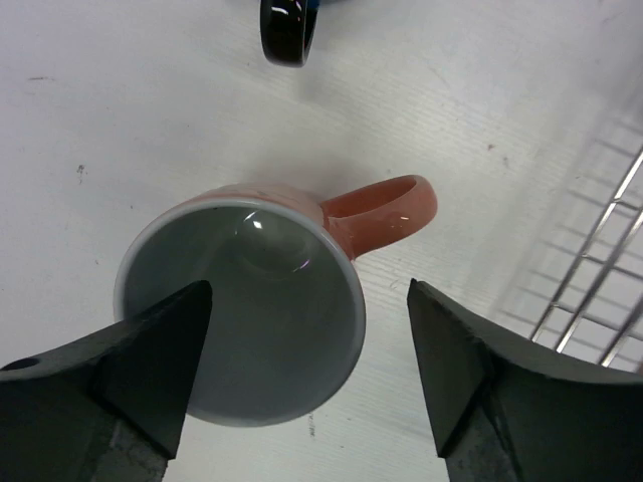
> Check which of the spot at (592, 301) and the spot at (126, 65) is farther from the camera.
The spot at (592, 301).
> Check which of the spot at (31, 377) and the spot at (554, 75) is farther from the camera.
The spot at (554, 75).
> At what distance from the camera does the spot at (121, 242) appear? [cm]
Approx. 22.3 cm.
